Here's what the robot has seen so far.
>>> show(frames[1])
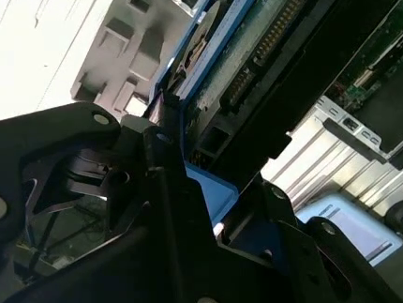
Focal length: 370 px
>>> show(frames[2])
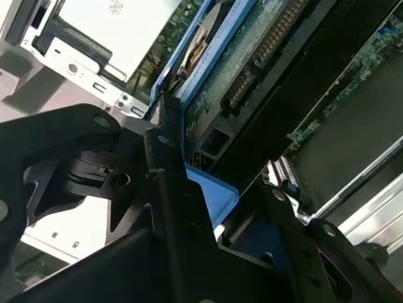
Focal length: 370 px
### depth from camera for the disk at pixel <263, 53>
4.9 inches

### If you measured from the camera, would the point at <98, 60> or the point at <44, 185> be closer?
The point at <44, 185>

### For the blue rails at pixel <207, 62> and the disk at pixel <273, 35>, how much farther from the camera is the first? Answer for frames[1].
1.4 inches

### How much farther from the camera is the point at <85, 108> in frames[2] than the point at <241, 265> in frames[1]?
0.8 inches

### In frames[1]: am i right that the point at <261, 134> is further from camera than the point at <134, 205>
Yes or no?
Yes

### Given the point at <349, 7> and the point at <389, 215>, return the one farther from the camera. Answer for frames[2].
The point at <389, 215>

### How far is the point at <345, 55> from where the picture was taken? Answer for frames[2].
4.7 inches

